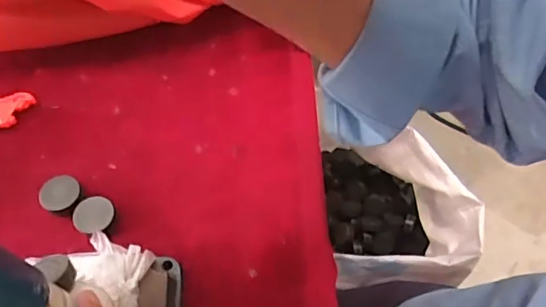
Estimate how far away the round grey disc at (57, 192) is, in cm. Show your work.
Edges: (38, 193), (81, 193)
Real size ≈ 3.6 cm
Size in the image = 81 - 38 = 43 px
Focal length ≈ 510 px
Distance = focal length · real size / size in the image = 510 · 3.6 / 43 = 42.7 cm
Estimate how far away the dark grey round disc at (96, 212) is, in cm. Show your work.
Edges: (72, 215), (115, 215)
Real size ≈ 3.6 cm
Size in the image = 115 - 72 = 43 px
Distance = focal length · real size / size in the image = 510 · 3.6 / 43 = 42.7 cm
